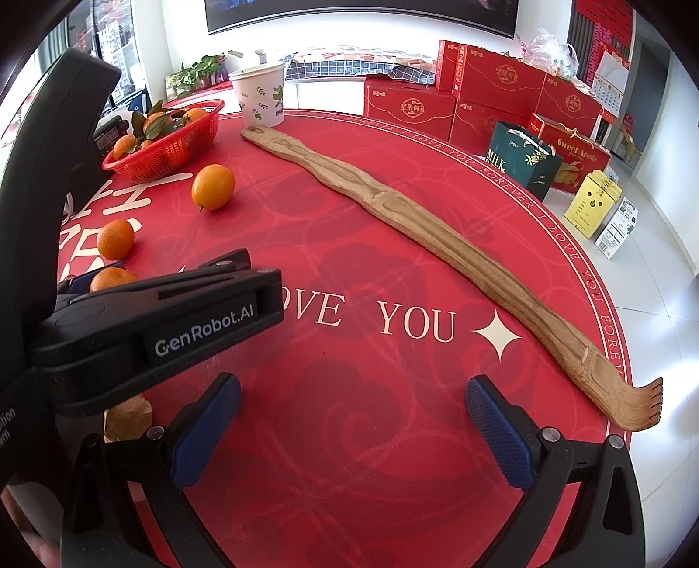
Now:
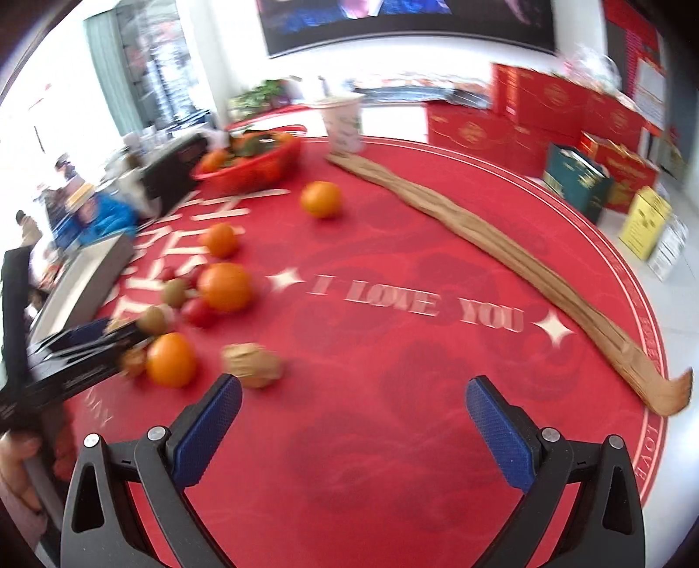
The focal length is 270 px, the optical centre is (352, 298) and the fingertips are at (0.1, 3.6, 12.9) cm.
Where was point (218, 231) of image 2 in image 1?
[111, 228]
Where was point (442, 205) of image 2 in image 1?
[363, 184]
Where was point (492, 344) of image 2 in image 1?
[418, 359]
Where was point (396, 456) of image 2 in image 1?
[303, 504]
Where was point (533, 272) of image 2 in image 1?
[472, 265]
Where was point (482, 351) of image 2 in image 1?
[405, 370]
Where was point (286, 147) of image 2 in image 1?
[192, 125]
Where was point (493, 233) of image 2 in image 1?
[423, 216]
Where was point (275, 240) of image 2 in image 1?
[172, 235]
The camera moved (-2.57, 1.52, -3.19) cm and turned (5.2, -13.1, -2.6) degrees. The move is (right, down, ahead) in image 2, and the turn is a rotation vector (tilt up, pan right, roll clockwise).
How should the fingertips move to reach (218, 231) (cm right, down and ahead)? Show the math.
Match in image 1: (111, 228)
Lens distortion: too large to triangulate
Estimated depth ≈ 21.3 cm
Right of the camera ≈ -11.8 cm
Down from the camera ≈ -6.0 cm
From the fingertips = (right, down, depth) - fingertips = (-11.8, -6.0, 21.3) - (0.1, 3.6, 12.9) = (-11.9, -9.6, 8.4) cm
Would the fingertips close on that exact spot? no
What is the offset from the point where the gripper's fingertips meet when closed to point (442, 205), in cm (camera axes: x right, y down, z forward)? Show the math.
Match in image 1: (363, 184)
Lens distortion: too large to triangulate
Estimated depth ≈ 21.8 cm
Right of the camera ≈ 8.0 cm
Down from the camera ≈ -8.2 cm
From the fingertips = (right, down, depth) - fingertips = (8.0, -8.2, 21.8) - (0.1, 3.6, 12.9) = (7.9, -11.8, 8.9) cm
Would the fingertips close on that exact spot? no
